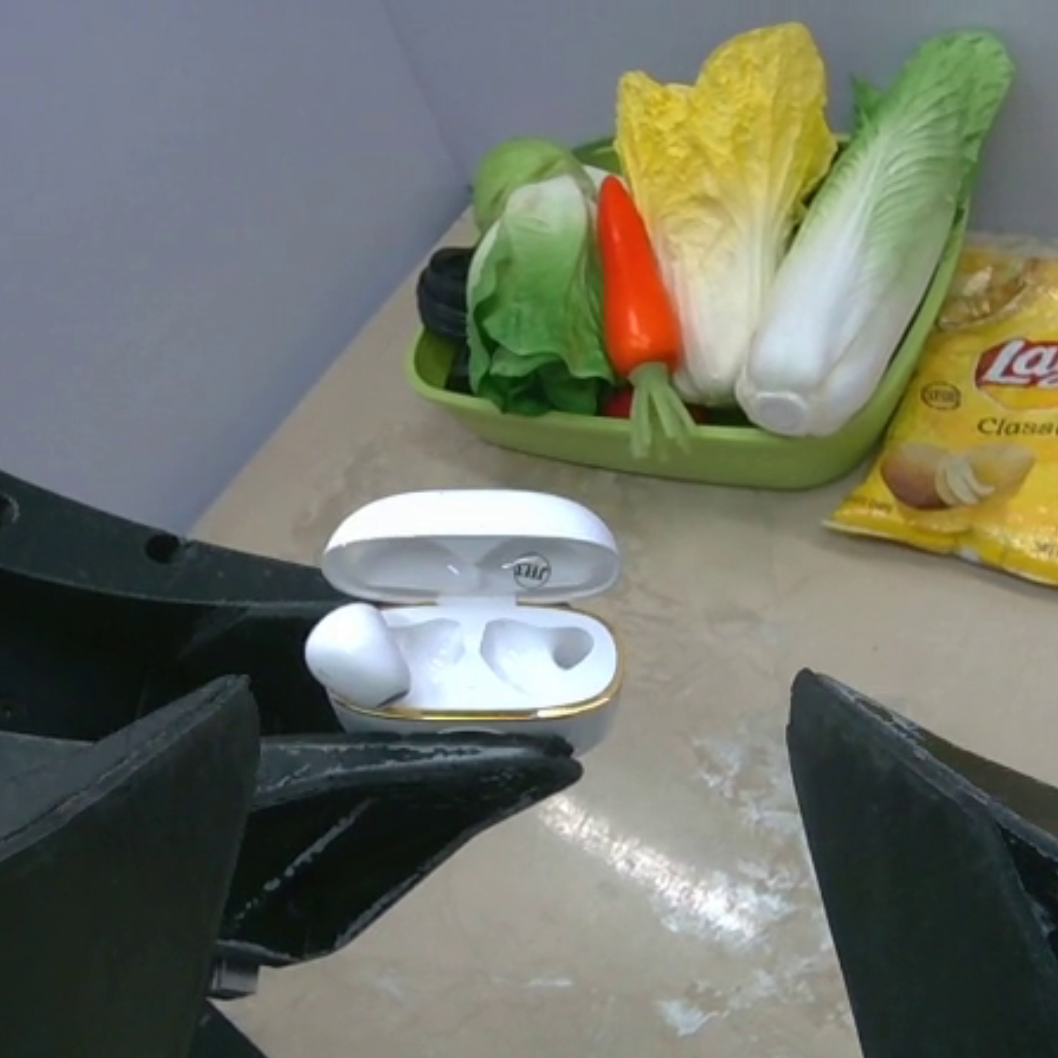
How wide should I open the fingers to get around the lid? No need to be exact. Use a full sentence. The real-world width of the lid is close to 2 centimeters.
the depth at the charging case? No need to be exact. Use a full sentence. The camera sees the charging case at a depth of 16 centimeters.
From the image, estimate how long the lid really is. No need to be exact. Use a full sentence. The longest visible dimension of the lid is 5 centimeters.
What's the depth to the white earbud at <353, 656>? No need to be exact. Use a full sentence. The distance from the camera to the white earbud at <353, 656> is 15 centimeters.
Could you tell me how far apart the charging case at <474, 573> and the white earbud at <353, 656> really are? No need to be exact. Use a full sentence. The 3D distance between the charging case at <474, 573> and the white earbud at <353, 656> comes to 3 centimeters.
